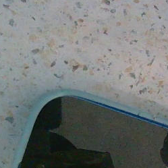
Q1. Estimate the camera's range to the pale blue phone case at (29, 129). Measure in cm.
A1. Approximately 9.8 centimetres.

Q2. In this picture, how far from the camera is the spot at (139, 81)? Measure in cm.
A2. Approximately 11.5 centimetres.

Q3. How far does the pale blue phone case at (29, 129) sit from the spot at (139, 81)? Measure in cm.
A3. Approximately 5.1 centimetres.

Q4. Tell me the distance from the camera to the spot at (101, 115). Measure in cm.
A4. Approximately 10.5 centimetres.

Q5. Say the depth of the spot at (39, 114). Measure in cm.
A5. Approximately 10.0 centimetres.

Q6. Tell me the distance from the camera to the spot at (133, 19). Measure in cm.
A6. Approximately 11.7 centimetres.

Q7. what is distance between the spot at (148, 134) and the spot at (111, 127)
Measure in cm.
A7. Approximately 1.7 centimetres.

